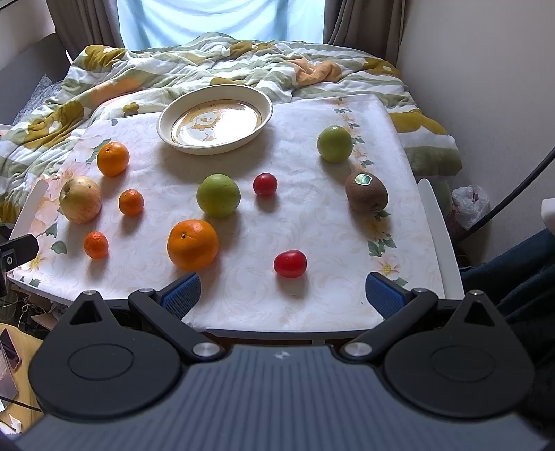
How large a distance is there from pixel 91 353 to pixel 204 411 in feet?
0.112

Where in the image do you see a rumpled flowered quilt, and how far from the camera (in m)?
(139, 73), 0.820 m

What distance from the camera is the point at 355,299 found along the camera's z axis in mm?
259

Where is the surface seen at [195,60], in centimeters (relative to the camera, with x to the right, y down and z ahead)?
(-37.9, -67.8, 95.9)

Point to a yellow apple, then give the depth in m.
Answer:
(80, 198), 0.276 m

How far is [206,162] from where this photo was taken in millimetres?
375

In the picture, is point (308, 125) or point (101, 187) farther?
point (308, 125)

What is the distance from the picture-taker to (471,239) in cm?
74.6

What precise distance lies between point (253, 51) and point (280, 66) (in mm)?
309

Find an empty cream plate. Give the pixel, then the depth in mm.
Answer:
(215, 119), 431 mm

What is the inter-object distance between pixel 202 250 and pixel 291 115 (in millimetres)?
307

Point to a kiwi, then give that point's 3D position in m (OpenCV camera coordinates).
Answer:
(367,192), at (0.104, -0.026, 0.300)

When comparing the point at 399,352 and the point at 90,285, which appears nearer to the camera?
the point at 399,352

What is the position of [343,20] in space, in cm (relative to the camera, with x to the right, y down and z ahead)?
(34.5, -105.8, 109.9)

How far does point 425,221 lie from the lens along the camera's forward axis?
0.307 meters

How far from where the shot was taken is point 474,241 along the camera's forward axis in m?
0.730

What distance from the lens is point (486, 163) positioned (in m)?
0.638

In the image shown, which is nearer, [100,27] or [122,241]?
[122,241]

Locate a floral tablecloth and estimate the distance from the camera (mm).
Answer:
(312, 236), 306 mm

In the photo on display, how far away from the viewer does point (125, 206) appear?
0.299 metres

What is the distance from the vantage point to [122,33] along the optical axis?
3.682ft

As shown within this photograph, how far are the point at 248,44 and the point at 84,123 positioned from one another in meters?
0.852
